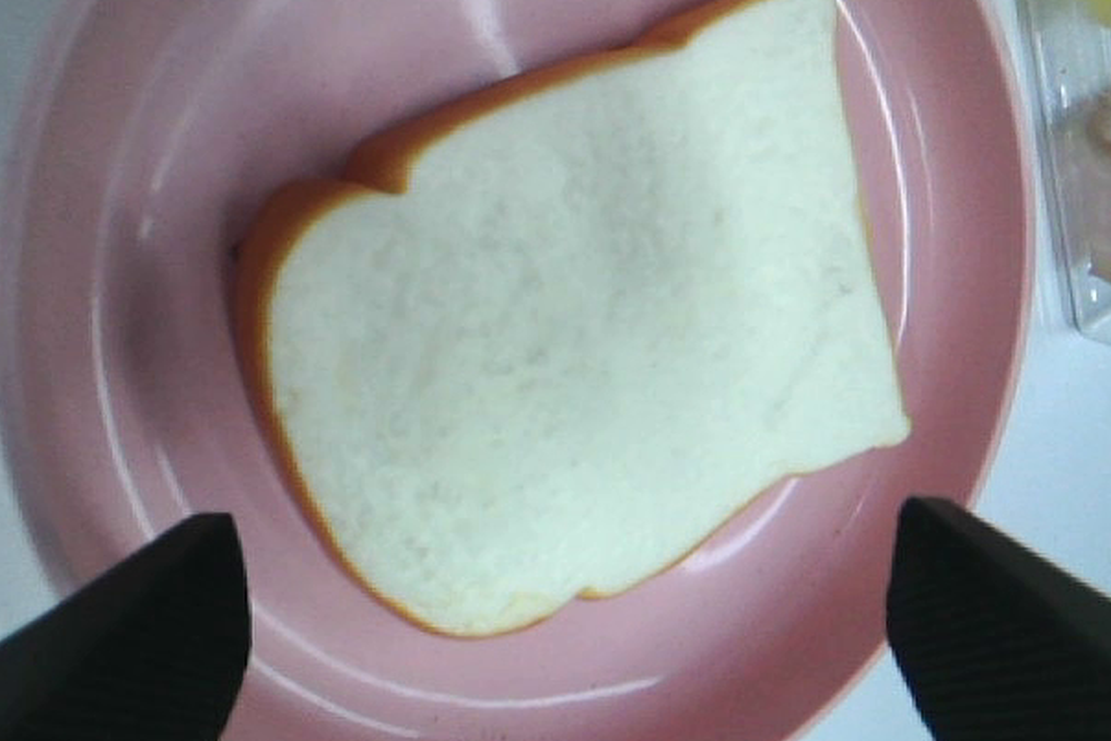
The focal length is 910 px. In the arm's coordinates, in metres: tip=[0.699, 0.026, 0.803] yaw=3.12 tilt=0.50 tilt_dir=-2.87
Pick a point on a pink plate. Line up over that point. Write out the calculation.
Pink plate: at (218, 65)
Spot straight below the gripper: (436, 455)
Gap right in the image ≈ -0.030 m
Gap up in the image ≈ 0.065 m
Image right, in the arm's axes = (cos(yaw), sin(yaw)) = (cos(3.12), sin(3.12)) = (-1.000, 0.022)
Image up, in the arm's axes = (-sin(yaw), cos(yaw)) = (-0.022, -1.000)
Move = gap right × image right + gap up × image up = -0.030 × (-1.000, 0.022) + 0.065 × (-0.022, -1.000) = (0.029, -0.066) m
New position = tip + move = (0.699, 0.026) + (0.029, -0.066) = (0.728, -0.040) m
Length of the move = √(0.029² + (-0.066)²) = 0.072 m
Lined up before the move (within 0.02 m)? 0.072 ≥ 0.02, so no
